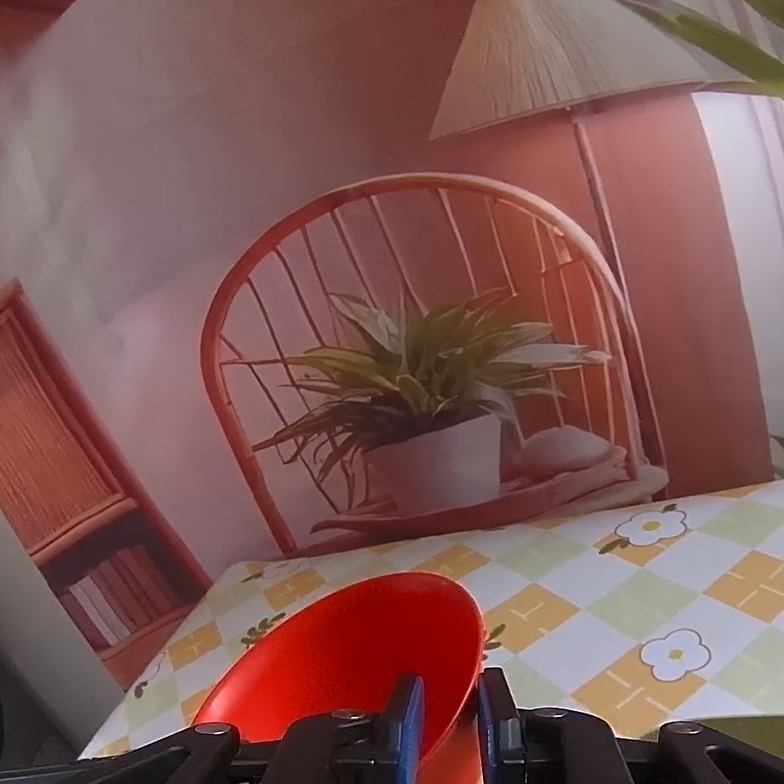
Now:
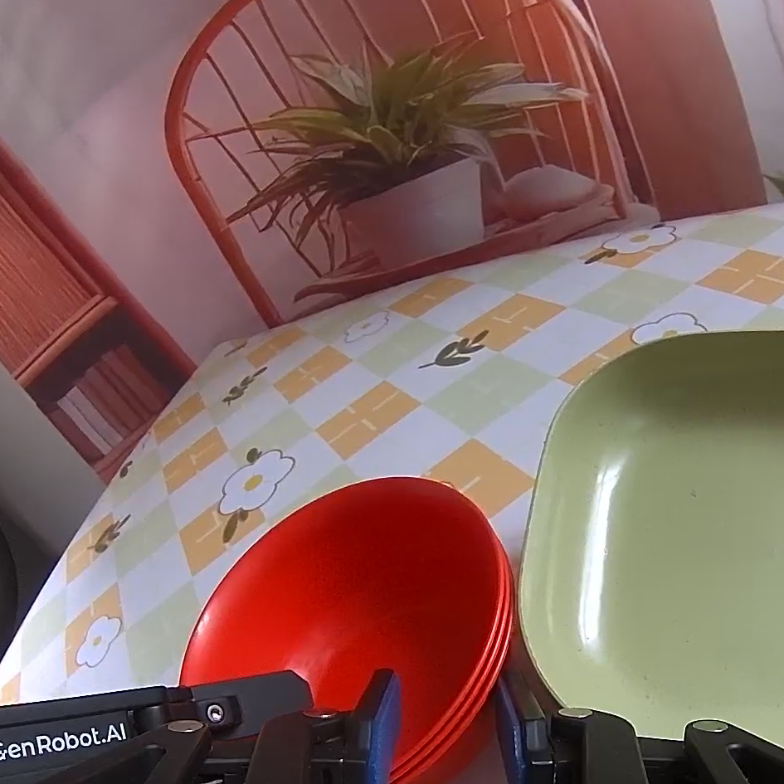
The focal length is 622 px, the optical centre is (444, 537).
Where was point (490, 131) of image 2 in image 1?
[515, 390]
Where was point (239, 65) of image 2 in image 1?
[278, 295]
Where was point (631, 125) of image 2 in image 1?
[649, 389]
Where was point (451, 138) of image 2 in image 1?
[477, 394]
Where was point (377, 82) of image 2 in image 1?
[411, 332]
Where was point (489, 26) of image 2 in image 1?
[524, 283]
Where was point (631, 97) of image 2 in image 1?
[652, 361]
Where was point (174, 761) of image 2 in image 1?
on the gripper
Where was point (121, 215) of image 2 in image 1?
[150, 423]
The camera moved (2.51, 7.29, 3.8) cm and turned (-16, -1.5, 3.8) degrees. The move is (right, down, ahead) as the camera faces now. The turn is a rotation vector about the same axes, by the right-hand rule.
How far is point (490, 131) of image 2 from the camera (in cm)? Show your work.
Match in image 1: (515, 390)
Lens distortion: too large to triangulate
Depth ≈ 47.9 cm
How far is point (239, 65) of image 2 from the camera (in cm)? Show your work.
Match in image 1: (278, 295)
Lens distortion: too large to triangulate
Depth ≈ 40.9 cm
